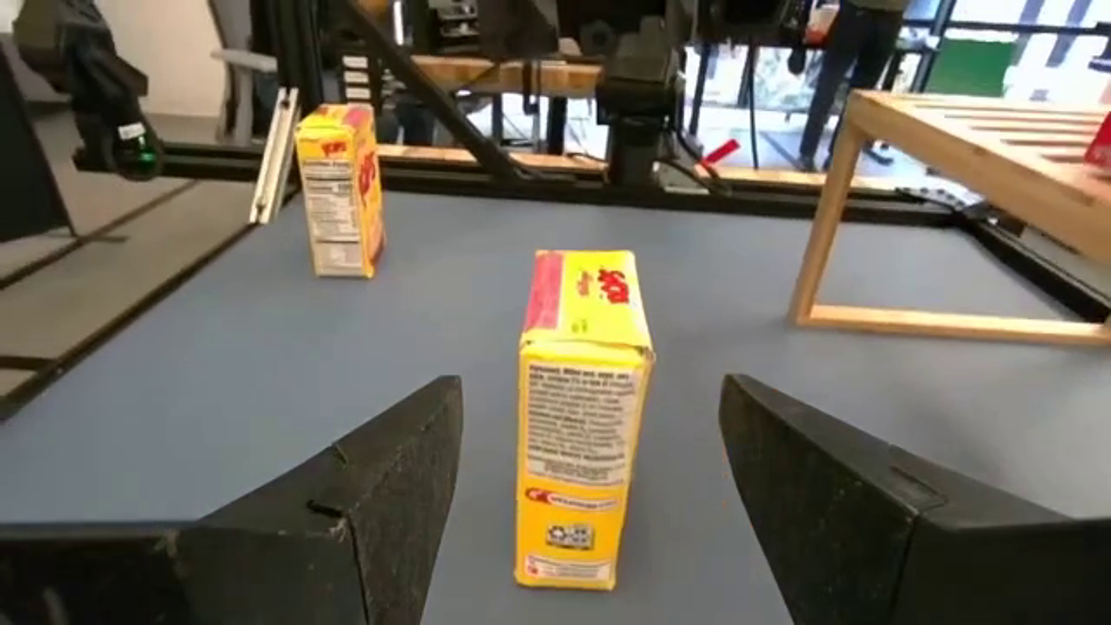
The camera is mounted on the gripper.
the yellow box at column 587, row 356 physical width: 4.0 centimeters
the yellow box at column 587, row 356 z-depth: 17.5 centimeters
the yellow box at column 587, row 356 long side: 13.8 centimeters
